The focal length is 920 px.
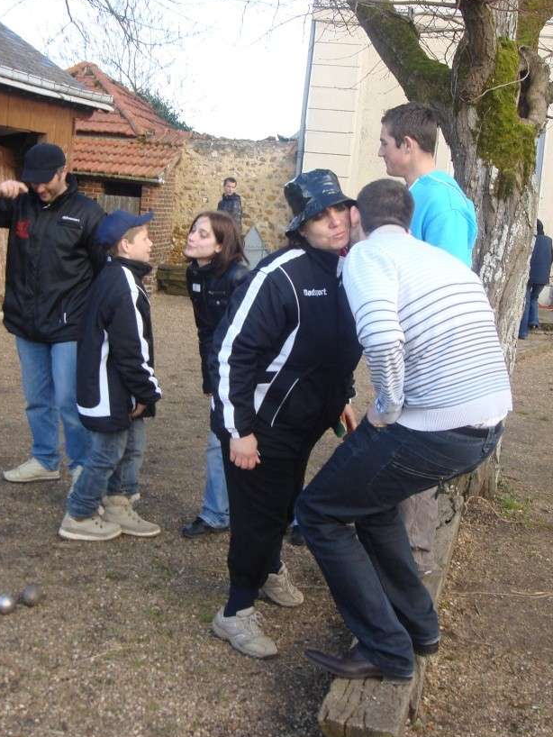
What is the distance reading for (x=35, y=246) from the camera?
5016 mm

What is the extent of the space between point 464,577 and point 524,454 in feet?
8.97

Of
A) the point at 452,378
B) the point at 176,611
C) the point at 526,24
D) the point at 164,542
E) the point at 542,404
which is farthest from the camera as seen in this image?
the point at 542,404

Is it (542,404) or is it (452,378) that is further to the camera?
(542,404)

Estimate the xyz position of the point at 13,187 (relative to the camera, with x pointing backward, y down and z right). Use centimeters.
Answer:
(-473, -93, -136)

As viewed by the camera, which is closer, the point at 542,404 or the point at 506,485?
the point at 506,485

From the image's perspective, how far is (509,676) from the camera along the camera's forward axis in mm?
3631

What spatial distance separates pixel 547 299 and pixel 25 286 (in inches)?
520

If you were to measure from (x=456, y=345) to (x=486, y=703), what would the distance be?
4.66 feet

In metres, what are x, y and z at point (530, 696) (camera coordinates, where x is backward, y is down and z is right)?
(-3.48, 1.22, 0.95)

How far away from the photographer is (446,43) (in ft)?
48.1

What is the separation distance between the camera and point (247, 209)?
18666mm

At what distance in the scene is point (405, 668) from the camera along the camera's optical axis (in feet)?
10.1

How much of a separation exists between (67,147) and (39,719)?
463 inches

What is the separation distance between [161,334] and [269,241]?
268 inches

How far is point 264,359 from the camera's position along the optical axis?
3.34 m

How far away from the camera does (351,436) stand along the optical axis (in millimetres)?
3058

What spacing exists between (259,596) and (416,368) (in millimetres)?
1730

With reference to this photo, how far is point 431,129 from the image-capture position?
377 centimetres

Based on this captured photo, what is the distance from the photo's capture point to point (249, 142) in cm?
1886

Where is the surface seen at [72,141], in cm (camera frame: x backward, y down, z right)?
(-1388, -346, -310)

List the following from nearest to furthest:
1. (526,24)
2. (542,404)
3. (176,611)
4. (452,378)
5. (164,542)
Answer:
(452,378), (176,611), (164,542), (526,24), (542,404)

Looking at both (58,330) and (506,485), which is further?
(506,485)
